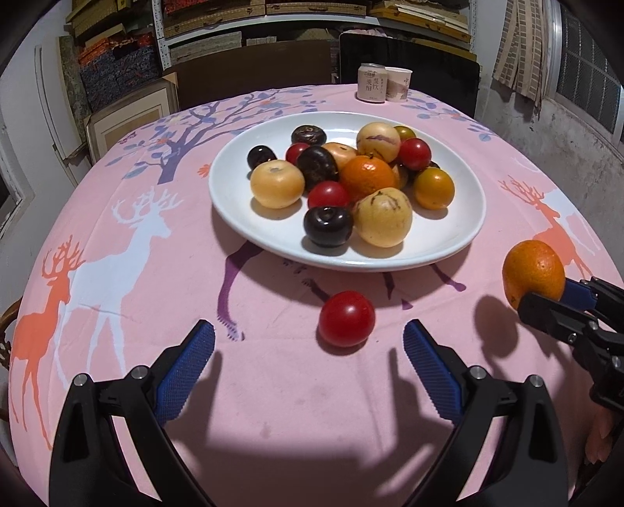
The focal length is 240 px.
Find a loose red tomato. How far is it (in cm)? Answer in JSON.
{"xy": [346, 318], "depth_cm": 11.7}
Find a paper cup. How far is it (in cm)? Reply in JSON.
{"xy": [398, 84], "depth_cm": 40.8}
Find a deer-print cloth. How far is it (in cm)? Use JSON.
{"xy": [117, 250], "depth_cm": 18.0}
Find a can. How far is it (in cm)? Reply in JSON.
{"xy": [371, 83], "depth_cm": 39.7}
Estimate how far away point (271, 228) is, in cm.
17.8
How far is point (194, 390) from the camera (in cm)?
11.4
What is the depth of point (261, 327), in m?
0.142
